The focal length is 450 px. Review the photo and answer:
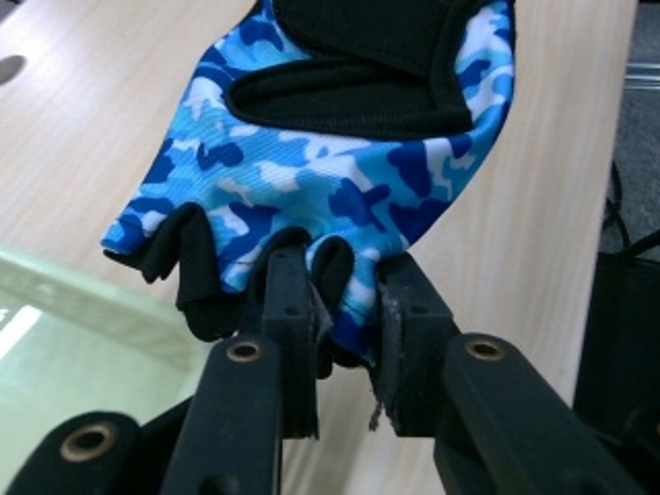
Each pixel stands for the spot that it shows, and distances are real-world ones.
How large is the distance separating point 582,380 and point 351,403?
0.166 meters

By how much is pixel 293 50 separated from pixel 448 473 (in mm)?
88

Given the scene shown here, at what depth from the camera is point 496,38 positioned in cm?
8.9

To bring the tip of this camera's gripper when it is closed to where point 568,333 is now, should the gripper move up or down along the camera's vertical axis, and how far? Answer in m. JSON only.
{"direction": "down", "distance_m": 0.029}

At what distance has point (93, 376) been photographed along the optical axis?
0.738ft

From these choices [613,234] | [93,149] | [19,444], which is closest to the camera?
[19,444]

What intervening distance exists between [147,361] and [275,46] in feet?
0.596

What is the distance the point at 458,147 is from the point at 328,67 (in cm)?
3.3

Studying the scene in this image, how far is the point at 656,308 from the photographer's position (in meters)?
0.289

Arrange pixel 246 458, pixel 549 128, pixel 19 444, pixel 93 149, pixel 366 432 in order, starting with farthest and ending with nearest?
pixel 93 149
pixel 549 128
pixel 19 444
pixel 366 432
pixel 246 458

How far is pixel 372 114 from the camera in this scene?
0.291 ft

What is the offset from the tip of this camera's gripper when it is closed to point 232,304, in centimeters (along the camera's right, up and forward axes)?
(-2.3, -0.5, -1.9)

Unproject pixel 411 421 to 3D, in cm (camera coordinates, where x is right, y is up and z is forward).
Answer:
(1.4, -3.0, 7.9)

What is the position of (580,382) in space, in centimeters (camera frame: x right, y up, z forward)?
(15.1, -8.2, 27.9)

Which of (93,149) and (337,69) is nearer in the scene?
(337,69)

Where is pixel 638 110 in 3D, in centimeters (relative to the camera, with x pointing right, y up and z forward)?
(62.4, 27.9, 94.5)

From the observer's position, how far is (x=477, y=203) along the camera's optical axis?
0.777 feet

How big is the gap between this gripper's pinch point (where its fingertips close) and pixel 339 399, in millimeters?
103

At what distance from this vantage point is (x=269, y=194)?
86 mm

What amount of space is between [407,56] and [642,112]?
1073 millimetres

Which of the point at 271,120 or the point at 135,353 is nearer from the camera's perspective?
the point at 271,120

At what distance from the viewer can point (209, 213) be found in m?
0.091

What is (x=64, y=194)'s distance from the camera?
0.993 feet

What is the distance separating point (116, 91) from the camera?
35.7 cm

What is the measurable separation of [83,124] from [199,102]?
309 millimetres

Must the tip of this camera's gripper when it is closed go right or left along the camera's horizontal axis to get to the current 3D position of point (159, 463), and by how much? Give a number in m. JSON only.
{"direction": "left", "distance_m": 0.026}
